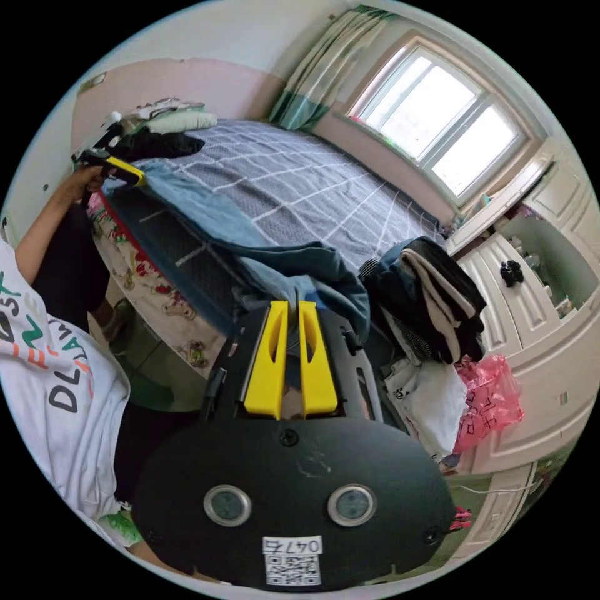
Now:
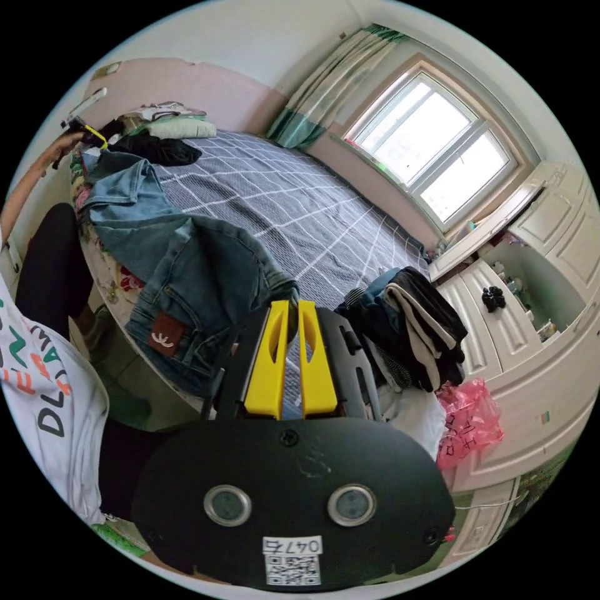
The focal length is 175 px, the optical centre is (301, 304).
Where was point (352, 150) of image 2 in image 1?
[358, 126]
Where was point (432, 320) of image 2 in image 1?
[450, 287]
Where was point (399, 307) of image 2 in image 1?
[415, 273]
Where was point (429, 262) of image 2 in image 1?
[445, 237]
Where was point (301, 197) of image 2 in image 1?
[310, 176]
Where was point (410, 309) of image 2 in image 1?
[427, 275]
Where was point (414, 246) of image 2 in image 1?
[429, 221]
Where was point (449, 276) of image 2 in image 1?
[467, 251]
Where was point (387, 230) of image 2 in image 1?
[400, 205]
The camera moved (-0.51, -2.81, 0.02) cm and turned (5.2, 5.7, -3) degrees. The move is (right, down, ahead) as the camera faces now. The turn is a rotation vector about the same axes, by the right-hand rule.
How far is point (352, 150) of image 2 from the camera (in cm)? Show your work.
In image 1: (358, 126)
Lens distortion: too large to triangulate
Depth by eye ≈ 137.5 cm
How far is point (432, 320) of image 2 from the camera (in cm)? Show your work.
In image 1: (450, 287)
Lens distortion: too large to triangulate
Depth by eye ≈ 31.2 cm
